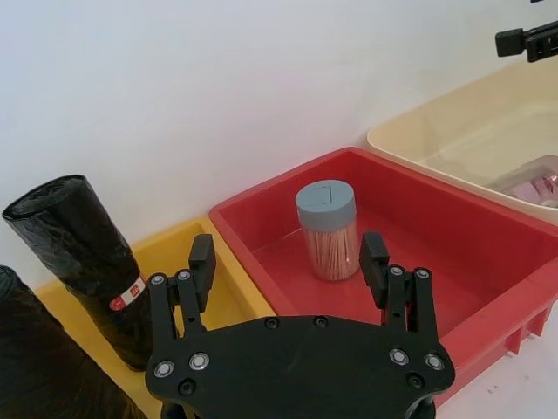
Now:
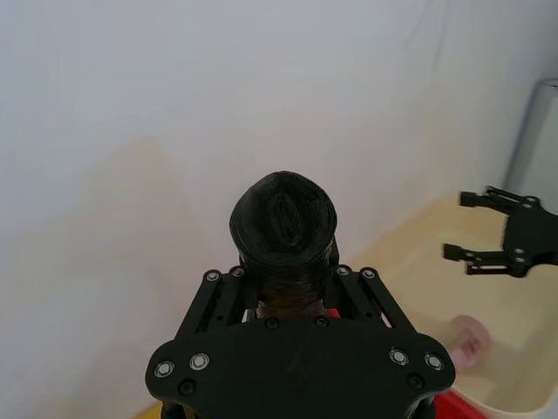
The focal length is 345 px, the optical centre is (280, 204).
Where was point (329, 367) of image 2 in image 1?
on the gripper
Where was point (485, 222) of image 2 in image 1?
out of view
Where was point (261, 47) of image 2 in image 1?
out of view
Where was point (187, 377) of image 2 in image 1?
on the gripper
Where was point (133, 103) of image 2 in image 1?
out of view
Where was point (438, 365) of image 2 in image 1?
on the gripper
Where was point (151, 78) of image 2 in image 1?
out of view
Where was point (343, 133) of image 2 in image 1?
out of view
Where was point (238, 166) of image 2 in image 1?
out of view
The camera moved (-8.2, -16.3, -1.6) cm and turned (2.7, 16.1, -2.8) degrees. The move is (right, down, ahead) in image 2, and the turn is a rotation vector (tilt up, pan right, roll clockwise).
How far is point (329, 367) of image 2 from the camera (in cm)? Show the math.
Same point in image 1: it moves with the camera, so can't triangulate
Depth ≈ 10.0 cm
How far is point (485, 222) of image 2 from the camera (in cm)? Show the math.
Same point in image 1: out of view, so can't triangulate
Depth ≈ 62.1 cm
